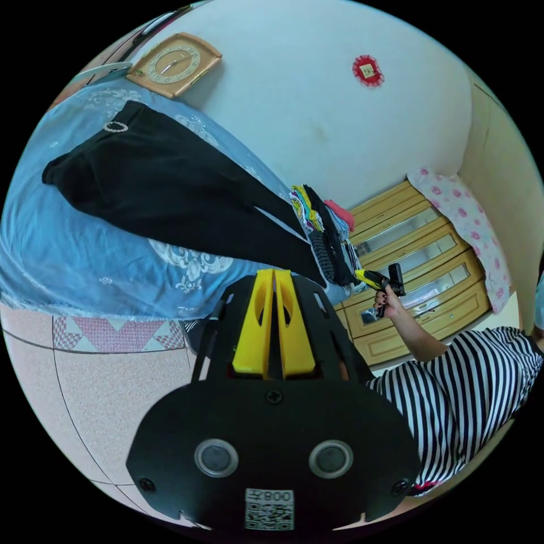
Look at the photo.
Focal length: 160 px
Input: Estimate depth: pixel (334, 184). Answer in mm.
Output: 1469mm
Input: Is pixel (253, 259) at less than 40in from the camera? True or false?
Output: true
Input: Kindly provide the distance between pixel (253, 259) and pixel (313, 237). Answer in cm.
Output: 83.8cm
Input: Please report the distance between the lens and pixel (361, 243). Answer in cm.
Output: 183.4cm
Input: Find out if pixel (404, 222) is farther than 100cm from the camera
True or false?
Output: true
